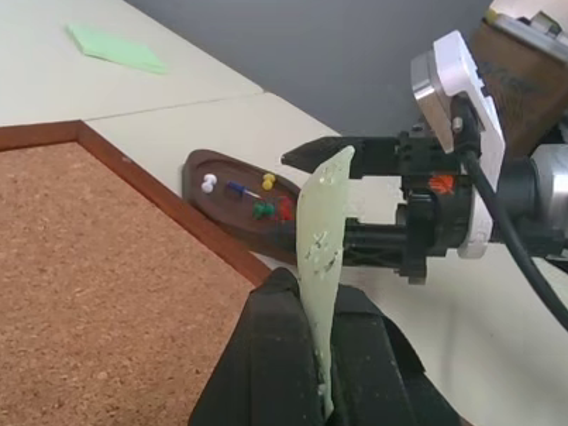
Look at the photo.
Depth order question: does pixel [140, 289] come after pixel [306, 360] going away from the camera?
Yes.

Farther one, pixel [172, 375] or pixel [121, 137]? Reply in plain English.
My answer is pixel [121, 137].

Which is farther out, pixel [324, 145] or pixel [51, 271]? Reply in plain English.
It would be pixel [324, 145].

How much distance separates the camera from pixel [260, 199]? A rough figure will do. Reply in plain English.
Approximately 36 centimetres.

I'm wondering how far pixel [324, 145] is from pixel [260, 199]. A rough figure will do. Reply in plain English.
My estimate is 5 centimetres.

Quick check: how far is pixel [306, 360] from pixel [121, 137]? A rough figure will do. Reply in plain English.
It's about 33 centimetres.

